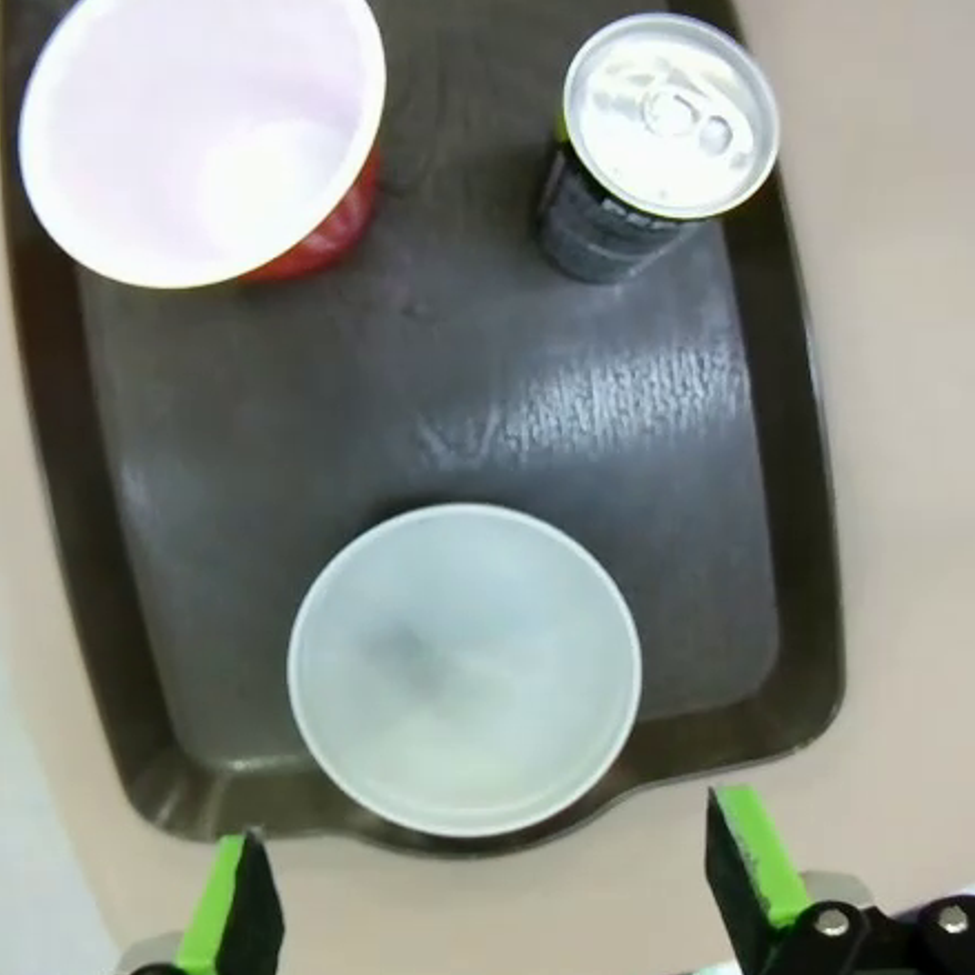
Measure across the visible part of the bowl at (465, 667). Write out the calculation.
Real size ≈ 12.3 cm
Edges: (464, 505), (464, 838)
Size in the image = 838 − 505 = 333 px
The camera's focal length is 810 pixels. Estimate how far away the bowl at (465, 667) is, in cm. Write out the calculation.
Depth = focal length × real size / size in the image = 810 × 12.3 / 333 = 29.9 cm
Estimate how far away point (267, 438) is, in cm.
29.2
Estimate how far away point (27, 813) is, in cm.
33.2
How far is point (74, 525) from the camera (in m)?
0.287
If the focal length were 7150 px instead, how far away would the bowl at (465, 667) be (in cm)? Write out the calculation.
Depth = focal length × real size / size in the image = 7150 × 12.3 / 333 = 264.1 cm
